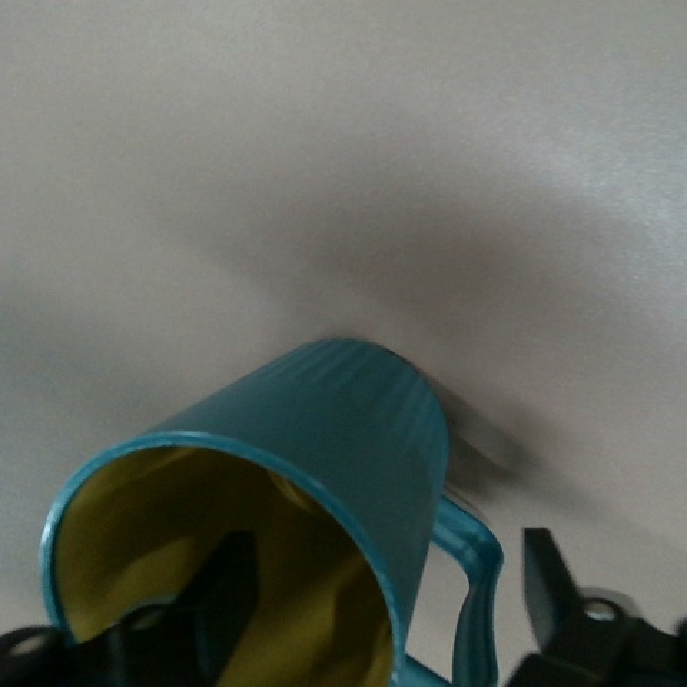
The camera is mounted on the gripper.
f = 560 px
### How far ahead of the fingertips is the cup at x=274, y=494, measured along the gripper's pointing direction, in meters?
The cup at x=274, y=494 is 0.03 m ahead.

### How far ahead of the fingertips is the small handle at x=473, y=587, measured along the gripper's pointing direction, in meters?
The small handle at x=473, y=587 is 0.03 m ahead.

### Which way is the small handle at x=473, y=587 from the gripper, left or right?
Right, as far as I can tell.

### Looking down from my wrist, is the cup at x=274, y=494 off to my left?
yep

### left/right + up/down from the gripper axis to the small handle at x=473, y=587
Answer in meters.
Move 0.03 m to the right and 0.03 m down.

